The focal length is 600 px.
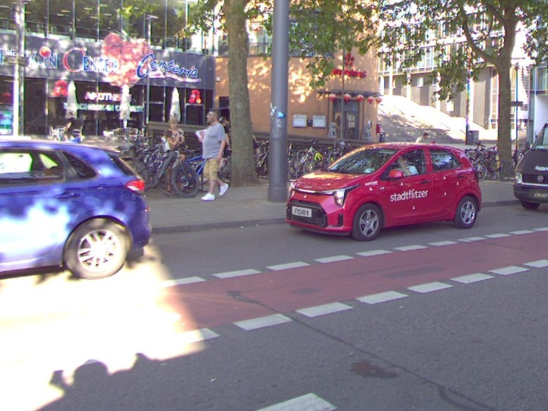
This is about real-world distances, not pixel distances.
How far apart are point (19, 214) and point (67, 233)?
51 cm

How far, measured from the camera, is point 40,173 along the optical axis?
655cm

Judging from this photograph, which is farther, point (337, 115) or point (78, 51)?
point (337, 115)

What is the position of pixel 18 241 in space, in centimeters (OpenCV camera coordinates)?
(-251, 32, 641)

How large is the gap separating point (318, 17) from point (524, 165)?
666cm

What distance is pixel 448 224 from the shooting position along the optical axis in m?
10.5

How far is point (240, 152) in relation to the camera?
640 inches

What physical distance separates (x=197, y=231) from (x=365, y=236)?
2.72m

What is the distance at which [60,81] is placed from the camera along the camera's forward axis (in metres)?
39.0

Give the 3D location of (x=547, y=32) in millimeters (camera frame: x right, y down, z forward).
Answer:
(12131, -7342, 24874)

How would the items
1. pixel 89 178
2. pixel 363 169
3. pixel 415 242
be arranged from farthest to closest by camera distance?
1. pixel 363 169
2. pixel 415 242
3. pixel 89 178

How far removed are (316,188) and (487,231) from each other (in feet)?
9.97

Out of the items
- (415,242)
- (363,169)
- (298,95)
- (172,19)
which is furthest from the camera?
(172,19)

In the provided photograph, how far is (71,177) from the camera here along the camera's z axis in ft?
22.1

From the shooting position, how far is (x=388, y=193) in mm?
9245

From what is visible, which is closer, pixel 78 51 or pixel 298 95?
pixel 78 51

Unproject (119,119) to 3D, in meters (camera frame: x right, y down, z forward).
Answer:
(-10.10, -5.56, 41.20)

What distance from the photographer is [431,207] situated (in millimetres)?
9810

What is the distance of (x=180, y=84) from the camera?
4306 cm

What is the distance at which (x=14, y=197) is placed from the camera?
632 centimetres

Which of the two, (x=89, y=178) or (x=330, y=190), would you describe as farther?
(x=330, y=190)

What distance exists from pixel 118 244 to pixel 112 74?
35921 mm

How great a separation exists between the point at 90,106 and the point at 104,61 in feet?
9.67
